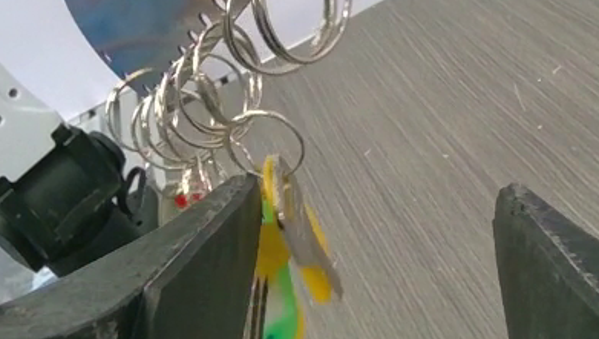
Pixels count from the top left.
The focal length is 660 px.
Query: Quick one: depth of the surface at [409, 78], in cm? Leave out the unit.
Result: 58.7
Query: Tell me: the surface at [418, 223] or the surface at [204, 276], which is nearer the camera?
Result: surface at [204, 276]
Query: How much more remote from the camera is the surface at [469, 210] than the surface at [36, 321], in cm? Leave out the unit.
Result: 36.9
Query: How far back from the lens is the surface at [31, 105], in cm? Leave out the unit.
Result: 43.8
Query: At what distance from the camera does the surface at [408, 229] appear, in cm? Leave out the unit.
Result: 45.9
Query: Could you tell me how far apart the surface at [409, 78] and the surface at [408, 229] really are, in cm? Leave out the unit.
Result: 17.9
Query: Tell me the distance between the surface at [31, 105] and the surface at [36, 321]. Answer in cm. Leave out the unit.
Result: 39.0
